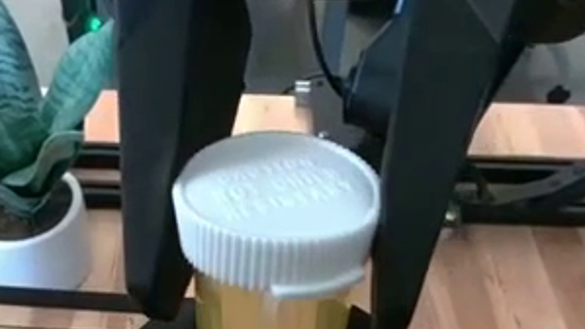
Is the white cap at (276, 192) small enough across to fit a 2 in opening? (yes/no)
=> yes
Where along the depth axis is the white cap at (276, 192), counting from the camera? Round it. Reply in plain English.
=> From the viewpoint of this photo, the white cap at (276, 192) is 3 in away.
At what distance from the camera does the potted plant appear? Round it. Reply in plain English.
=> The potted plant is at a depth of 16 in.
